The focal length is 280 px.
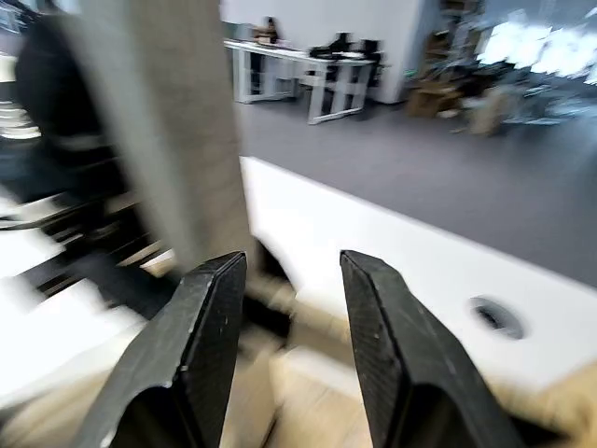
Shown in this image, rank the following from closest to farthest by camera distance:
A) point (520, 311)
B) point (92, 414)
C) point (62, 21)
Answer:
1. point (92, 414)
2. point (62, 21)
3. point (520, 311)

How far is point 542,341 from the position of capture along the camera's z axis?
27.6 cm

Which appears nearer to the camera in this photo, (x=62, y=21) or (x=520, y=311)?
(x=62, y=21)

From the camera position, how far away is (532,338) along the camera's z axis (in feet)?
0.913

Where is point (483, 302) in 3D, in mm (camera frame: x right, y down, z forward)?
(205, 68, 311)

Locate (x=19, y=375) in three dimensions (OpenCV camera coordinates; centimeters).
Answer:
(-21.2, 10.3, 21.2)

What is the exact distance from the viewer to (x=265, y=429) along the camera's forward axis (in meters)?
0.186

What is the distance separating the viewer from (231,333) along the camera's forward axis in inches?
3.15

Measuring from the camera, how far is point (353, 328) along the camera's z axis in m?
0.086

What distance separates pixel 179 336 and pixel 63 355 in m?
0.246

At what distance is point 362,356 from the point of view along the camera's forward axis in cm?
7.6

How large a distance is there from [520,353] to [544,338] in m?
0.040

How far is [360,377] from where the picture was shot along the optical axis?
7.9 cm

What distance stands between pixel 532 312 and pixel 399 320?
0.341 meters

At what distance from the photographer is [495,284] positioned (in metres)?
0.336

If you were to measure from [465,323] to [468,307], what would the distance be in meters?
0.024

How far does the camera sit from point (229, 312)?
7.9 cm

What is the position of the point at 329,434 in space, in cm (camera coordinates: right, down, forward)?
(2.1, 12.0, 17.7)

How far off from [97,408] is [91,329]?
0.807ft

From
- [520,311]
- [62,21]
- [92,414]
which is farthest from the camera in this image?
[520,311]
